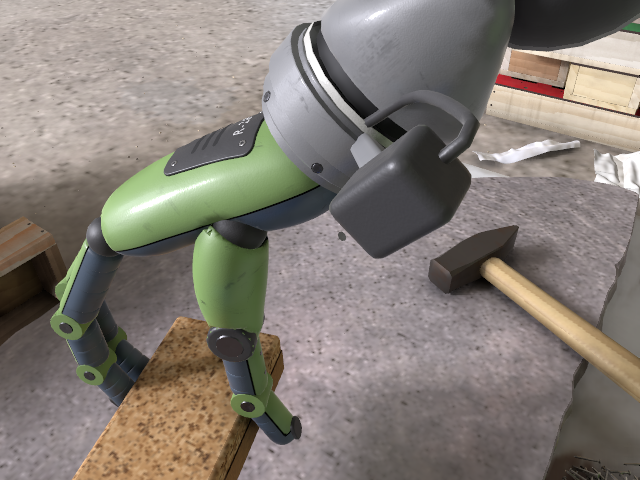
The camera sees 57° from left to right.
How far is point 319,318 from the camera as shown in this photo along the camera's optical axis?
1.473 feet

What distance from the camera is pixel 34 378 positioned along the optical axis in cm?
41.2

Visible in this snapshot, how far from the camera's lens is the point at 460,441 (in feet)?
1.198

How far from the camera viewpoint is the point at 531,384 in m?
0.397

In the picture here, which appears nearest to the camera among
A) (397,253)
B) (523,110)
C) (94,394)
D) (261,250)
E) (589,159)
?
(261,250)

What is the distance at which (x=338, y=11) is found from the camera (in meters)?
0.172

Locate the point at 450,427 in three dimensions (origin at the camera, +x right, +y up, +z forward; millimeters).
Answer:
(82, -118, 373)

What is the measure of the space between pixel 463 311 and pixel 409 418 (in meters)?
0.107

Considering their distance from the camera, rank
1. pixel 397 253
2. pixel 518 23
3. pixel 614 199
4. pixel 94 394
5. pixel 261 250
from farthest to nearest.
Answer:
1. pixel 614 199
2. pixel 397 253
3. pixel 94 394
4. pixel 261 250
5. pixel 518 23

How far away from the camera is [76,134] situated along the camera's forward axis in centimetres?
76.9

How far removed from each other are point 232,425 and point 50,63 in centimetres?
86.9

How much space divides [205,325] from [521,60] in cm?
58.9

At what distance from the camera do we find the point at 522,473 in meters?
0.348

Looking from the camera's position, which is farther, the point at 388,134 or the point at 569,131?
the point at 569,131

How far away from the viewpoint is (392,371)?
0.408 metres

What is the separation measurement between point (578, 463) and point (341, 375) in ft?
0.548

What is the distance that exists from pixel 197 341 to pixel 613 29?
0.243 metres

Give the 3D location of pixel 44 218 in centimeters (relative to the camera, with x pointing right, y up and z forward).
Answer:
(-29.1, 2.3, 62.7)

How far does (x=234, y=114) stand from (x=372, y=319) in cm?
44.9

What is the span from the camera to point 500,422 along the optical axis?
0.375m

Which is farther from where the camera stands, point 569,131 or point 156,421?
point 569,131

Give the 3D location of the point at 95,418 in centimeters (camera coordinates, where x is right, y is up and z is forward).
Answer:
(-14.6, -11.6, 38.5)

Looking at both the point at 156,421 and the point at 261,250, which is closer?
the point at 261,250
